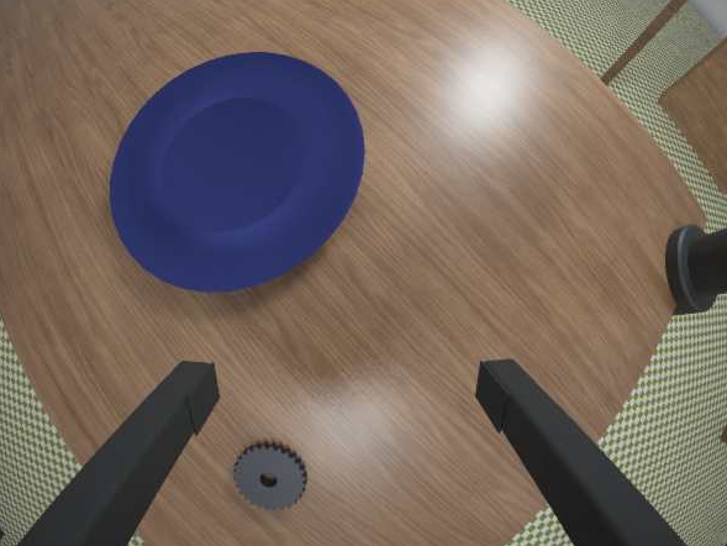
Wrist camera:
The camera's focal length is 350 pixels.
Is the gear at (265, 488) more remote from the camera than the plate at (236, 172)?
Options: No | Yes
No
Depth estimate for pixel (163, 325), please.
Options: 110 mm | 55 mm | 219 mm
219 mm
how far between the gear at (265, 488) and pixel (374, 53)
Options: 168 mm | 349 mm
349 mm
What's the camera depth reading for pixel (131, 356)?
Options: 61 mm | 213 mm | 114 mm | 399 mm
213 mm
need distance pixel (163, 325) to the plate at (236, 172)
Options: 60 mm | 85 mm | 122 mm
122 mm
